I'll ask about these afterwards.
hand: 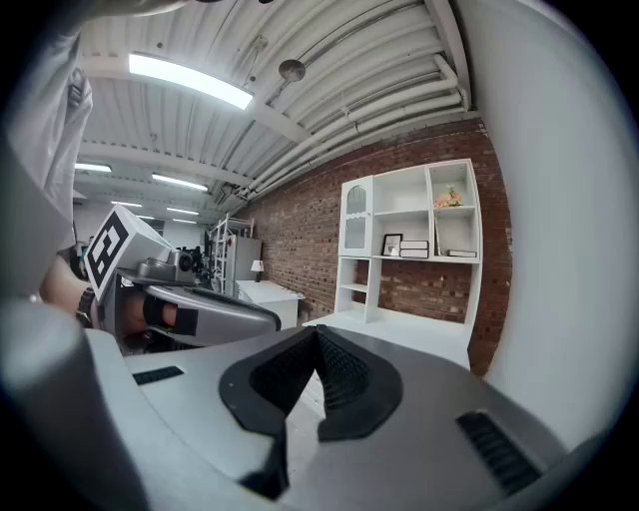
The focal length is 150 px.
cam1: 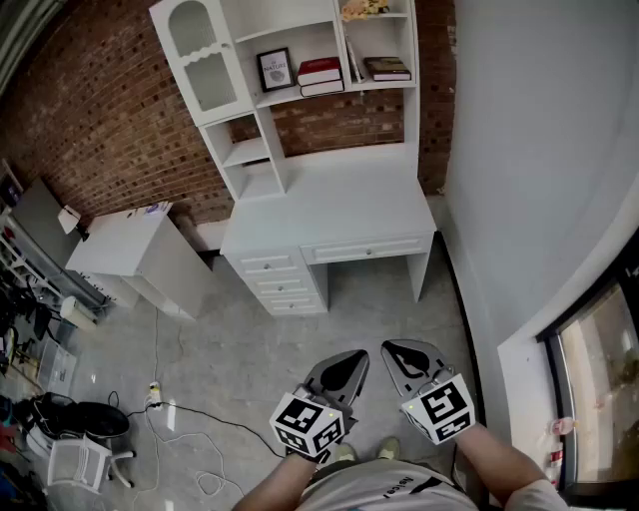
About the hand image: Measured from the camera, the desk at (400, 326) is one hundred one centimetres away.
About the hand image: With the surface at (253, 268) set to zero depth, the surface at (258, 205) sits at ninety-six centimetres.
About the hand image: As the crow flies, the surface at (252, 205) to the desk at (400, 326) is three hundred ninety-seven centimetres.
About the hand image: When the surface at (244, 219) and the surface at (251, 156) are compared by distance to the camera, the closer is the surface at (251, 156).
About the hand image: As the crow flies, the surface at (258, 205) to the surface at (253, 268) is one hundred seventy centimetres.
